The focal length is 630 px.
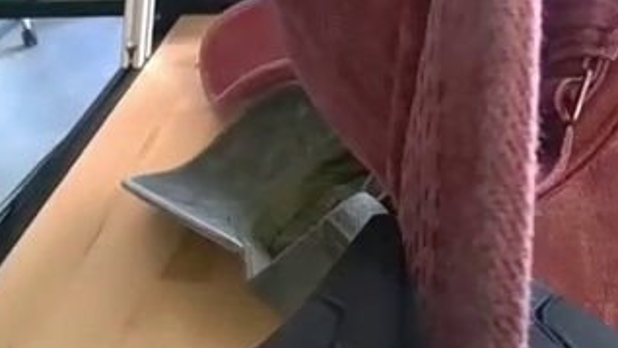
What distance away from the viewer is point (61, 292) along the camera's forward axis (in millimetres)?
373

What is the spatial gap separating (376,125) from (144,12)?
0.523 m

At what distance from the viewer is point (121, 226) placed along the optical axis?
41.3cm

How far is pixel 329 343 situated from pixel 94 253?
359 millimetres

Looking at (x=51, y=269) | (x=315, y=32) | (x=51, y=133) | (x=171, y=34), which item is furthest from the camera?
(x=51, y=133)

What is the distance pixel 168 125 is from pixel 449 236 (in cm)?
44.4

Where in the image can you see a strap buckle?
(574, 90)

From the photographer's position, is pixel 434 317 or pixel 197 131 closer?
pixel 434 317

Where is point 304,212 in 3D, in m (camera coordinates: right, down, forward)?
(-0.002, 0.024, 0.399)

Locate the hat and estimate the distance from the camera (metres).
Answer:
(467, 228), 0.075 metres

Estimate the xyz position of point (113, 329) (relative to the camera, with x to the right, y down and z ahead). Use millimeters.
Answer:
(-103, 82, 349)

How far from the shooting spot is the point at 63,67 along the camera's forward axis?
2.468 m

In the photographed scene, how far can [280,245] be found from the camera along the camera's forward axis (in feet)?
1.211

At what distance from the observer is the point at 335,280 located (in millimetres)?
79

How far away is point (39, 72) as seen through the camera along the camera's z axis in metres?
2.459

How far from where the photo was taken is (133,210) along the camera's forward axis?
424 millimetres

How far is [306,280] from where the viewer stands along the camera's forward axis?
0.902 feet

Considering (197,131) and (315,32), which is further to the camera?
(197,131)
